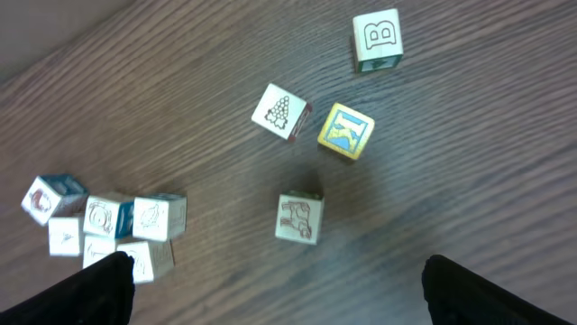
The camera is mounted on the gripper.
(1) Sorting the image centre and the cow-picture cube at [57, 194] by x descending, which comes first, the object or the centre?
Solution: the centre
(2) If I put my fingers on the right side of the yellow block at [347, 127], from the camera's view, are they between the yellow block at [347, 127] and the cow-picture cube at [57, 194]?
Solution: no
